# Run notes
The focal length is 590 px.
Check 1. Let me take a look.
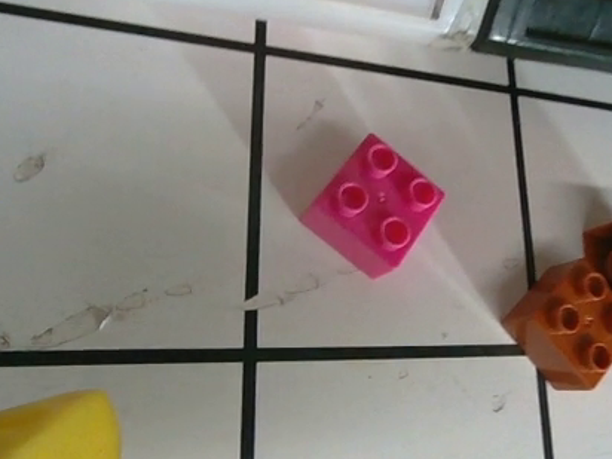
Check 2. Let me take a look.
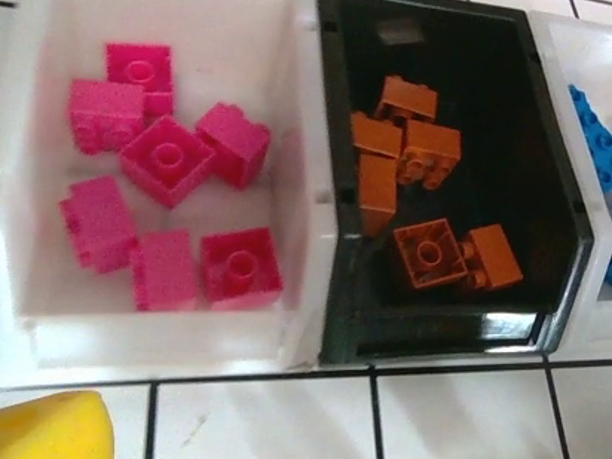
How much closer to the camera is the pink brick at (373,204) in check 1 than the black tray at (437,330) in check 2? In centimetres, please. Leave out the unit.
8.8

